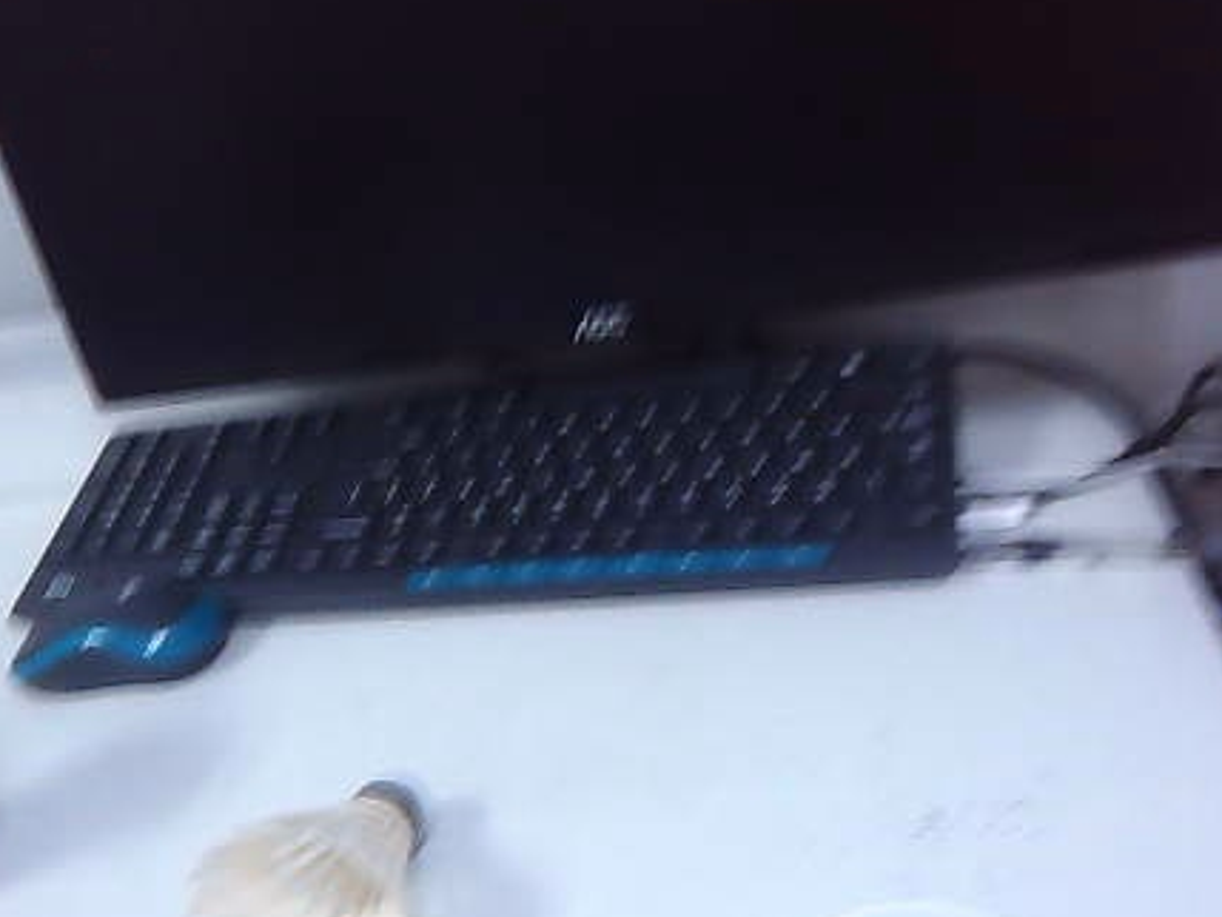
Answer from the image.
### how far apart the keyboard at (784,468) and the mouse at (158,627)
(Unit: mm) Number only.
276

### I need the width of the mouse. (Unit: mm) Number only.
42

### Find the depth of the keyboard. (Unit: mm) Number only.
548

